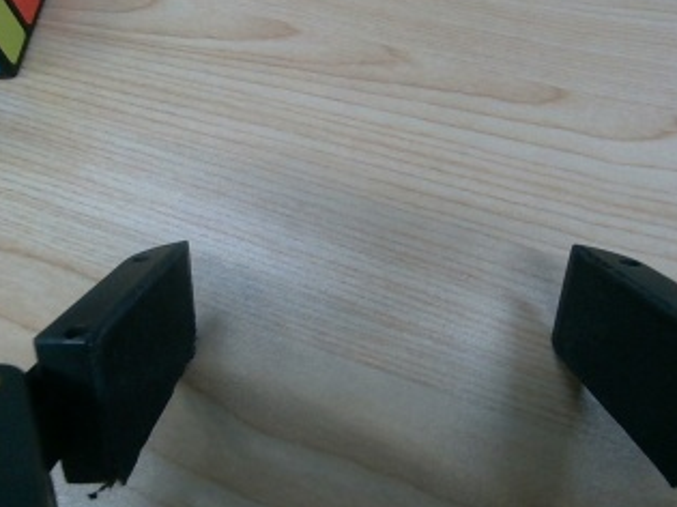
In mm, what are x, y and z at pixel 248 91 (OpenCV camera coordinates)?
(-26, -47, 135)

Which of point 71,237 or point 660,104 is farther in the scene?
point 660,104

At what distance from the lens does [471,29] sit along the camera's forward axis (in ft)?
0.489

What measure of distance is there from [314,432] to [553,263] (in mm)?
67

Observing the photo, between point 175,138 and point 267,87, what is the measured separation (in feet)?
0.102

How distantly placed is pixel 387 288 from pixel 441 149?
4.4 cm

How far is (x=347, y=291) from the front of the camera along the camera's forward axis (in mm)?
107

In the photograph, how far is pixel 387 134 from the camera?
12.8cm

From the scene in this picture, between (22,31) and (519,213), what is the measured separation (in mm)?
155

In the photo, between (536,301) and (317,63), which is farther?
(317,63)

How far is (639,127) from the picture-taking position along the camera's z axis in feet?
0.428

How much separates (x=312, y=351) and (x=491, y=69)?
0.100m

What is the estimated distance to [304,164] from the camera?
0.404 ft

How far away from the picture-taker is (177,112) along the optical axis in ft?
0.430

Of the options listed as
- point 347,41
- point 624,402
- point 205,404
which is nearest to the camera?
point 624,402

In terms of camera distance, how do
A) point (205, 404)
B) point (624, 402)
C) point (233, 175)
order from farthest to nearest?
1. point (233, 175)
2. point (205, 404)
3. point (624, 402)

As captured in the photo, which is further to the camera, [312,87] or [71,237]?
[312,87]

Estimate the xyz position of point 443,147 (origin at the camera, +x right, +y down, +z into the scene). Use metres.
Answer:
(0.028, -0.029, 0.126)

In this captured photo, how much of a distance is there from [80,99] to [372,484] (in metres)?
0.128

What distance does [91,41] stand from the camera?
5.69 inches

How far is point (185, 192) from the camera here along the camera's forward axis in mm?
118

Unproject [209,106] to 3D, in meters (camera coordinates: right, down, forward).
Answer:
(-0.037, -0.042, 0.132)

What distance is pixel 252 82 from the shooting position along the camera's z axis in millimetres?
137
